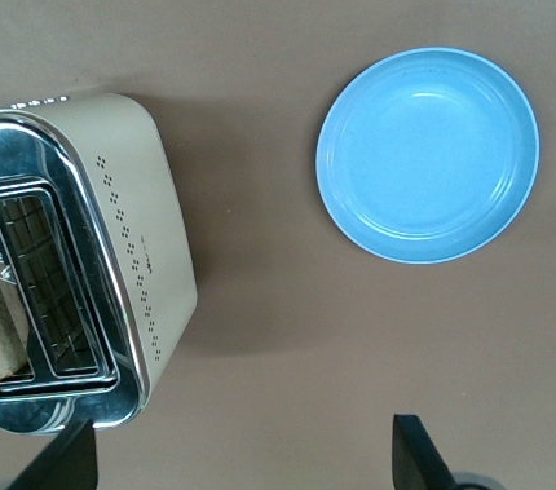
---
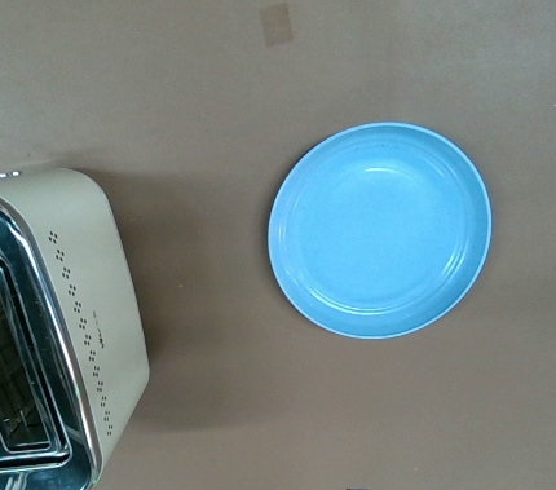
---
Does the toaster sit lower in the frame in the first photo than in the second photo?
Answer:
No.
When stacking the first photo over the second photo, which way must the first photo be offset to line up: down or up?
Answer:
Down.
